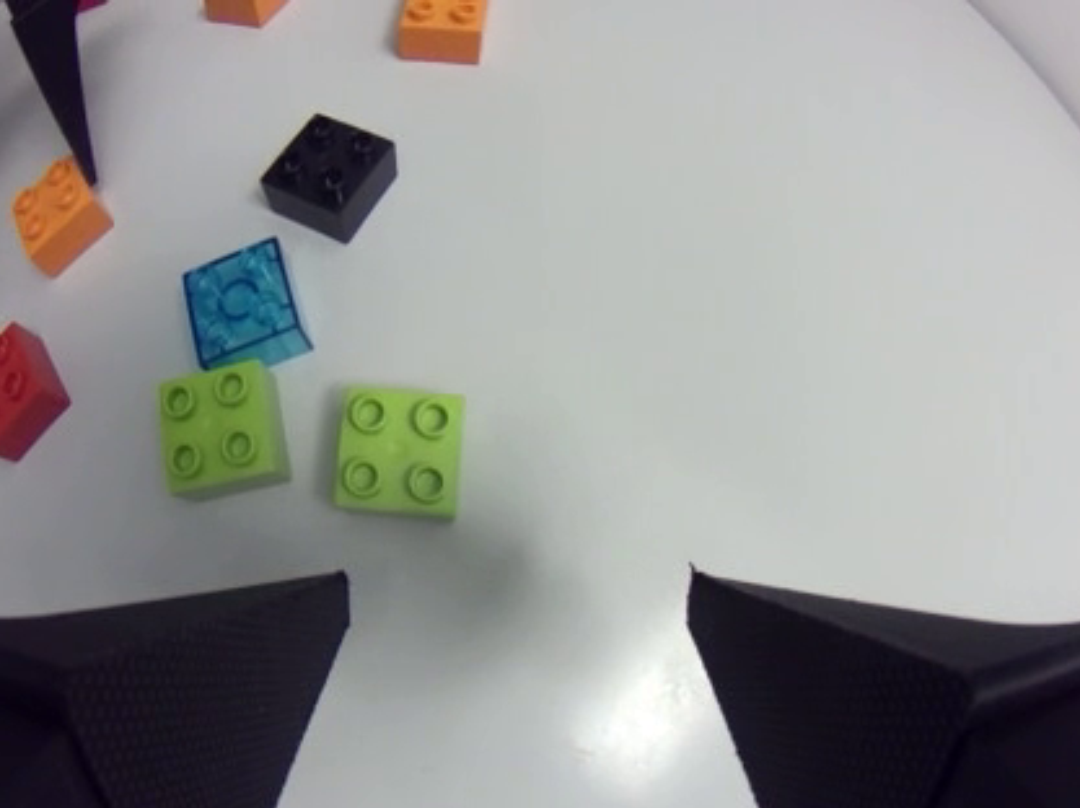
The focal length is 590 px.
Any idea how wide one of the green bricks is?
~3.2 cm

